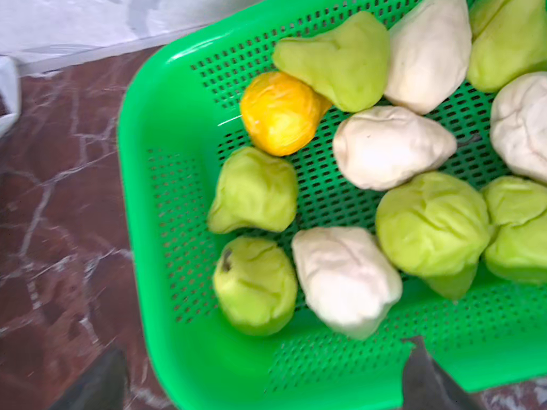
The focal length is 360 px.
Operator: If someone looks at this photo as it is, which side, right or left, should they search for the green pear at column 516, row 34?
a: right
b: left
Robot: a
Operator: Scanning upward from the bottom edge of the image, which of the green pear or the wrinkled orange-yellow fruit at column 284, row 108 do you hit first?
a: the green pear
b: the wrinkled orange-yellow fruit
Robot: b
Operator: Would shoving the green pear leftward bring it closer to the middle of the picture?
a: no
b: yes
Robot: b
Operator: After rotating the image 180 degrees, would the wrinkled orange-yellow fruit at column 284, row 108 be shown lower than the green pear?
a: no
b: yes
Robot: a
